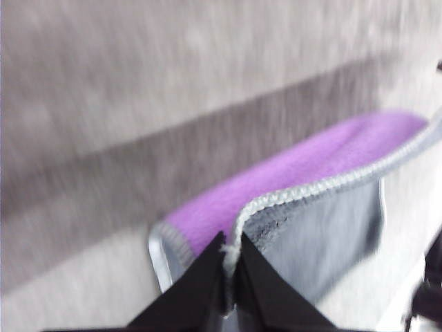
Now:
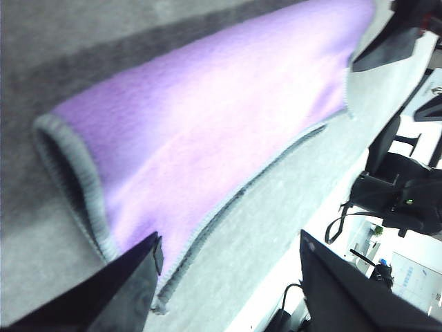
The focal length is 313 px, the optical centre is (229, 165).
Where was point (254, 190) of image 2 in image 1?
hidden
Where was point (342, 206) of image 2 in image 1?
[404, 319]
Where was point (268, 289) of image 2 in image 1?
out of view
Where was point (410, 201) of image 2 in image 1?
out of view
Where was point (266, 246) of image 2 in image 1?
out of view
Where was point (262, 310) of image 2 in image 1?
out of view
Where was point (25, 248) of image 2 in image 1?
out of view
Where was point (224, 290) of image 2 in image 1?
out of view
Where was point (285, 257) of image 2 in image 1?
out of view
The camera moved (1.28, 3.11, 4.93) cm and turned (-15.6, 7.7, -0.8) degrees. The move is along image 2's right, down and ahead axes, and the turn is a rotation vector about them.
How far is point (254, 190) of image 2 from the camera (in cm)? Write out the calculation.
Match in image 1: hidden, so can't triangulate
Depth ≈ 25.5 cm
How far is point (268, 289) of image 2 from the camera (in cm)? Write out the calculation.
Match in image 1: out of view, so can't triangulate
Depth ≈ 37.8 cm
